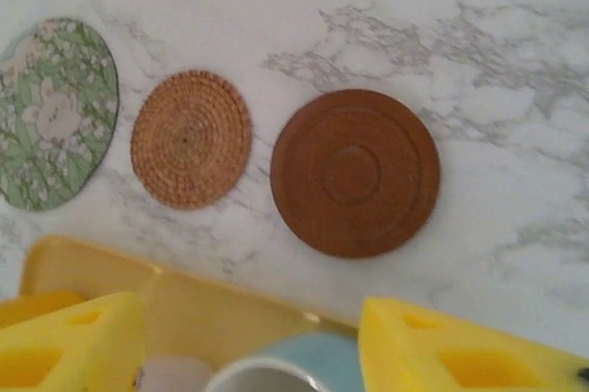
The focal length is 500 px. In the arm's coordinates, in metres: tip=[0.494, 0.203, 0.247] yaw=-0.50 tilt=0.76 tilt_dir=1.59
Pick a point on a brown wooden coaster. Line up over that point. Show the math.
Brown wooden coaster: pixel (354, 158)
Going straight down, the gripper lands at: (420, 259)
Gap right in the picture: about -0.035 m
Gap up in the picture: about 0.063 m
Picture right, in the arm's axes = (cos(yaw), sin(yaw)) = (cos(-0.50), sin(-0.50)) = (0.878, -0.479)
Picture up, in the arm's axes = (-sin(yaw), cos(yaw)) = (0.479, 0.878)
Move = gap right * picture right + gap up * picture up = -0.035 * (0.878, -0.479) + 0.063 * (0.479, 0.878) = (-0.001, 0.072) m
Goal = tip + move = (0.494, 0.203) + (-0.001, 0.072) = (0.493, 0.275) m
Distance to move = sqrt((-0.001)^2 + 0.072^2) = 0.072 m
Lined up before the move (within 0.02 m)? 0.072 >= 0.02, so no
